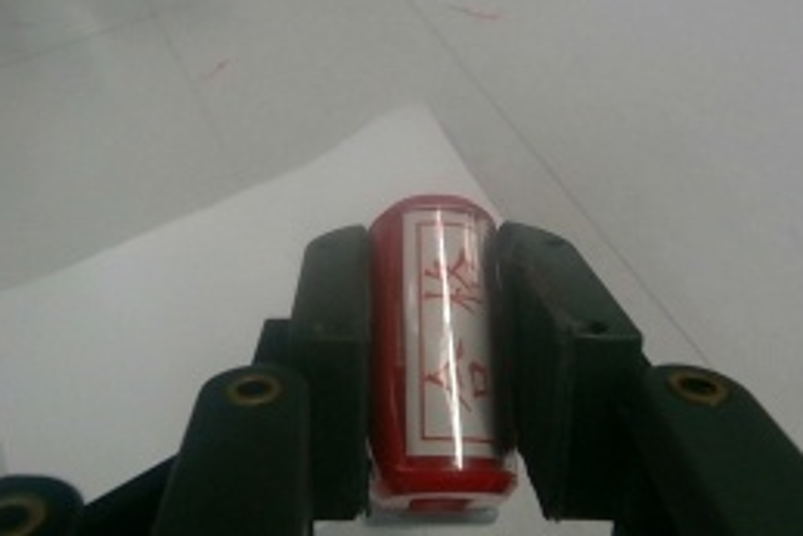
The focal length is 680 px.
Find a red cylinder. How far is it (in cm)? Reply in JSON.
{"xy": [441, 438], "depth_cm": 8.7}
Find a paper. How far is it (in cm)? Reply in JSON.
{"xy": [103, 342], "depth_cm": 18.9}
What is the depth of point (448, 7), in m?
0.264
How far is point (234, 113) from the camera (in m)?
0.236
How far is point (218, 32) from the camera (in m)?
0.257
